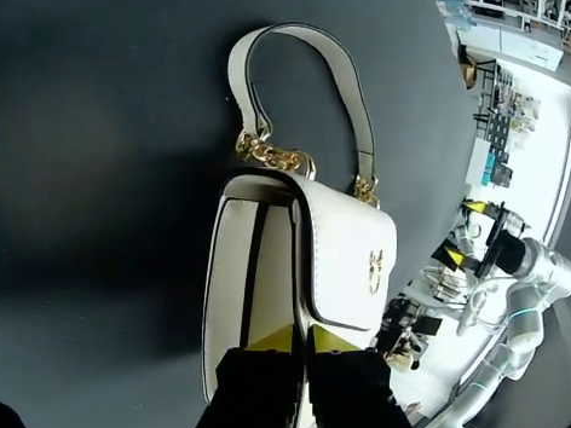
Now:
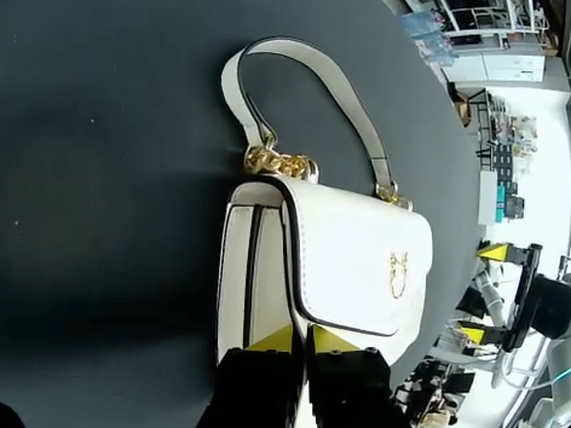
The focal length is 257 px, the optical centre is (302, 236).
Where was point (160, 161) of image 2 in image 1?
[345, 131]
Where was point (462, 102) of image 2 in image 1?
[470, 65]
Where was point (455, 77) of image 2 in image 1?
[468, 42]
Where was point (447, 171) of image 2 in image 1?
[450, 138]
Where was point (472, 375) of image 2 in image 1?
[440, 320]
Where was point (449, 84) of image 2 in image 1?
[460, 46]
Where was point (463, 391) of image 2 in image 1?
[430, 333]
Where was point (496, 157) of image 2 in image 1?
[493, 125]
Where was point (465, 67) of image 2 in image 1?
[480, 35]
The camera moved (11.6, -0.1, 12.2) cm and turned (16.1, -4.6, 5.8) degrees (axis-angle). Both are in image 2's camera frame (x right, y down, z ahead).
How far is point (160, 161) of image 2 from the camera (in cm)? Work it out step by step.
Match in image 1: (345, 131)
Lens distortion: too large to triangulate
Estimated depth ≈ 10.4 cm
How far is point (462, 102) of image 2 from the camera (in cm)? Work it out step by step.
Match in image 1: (470, 65)
Lens distortion: too large to triangulate
Estimated depth ≈ 366.3 cm
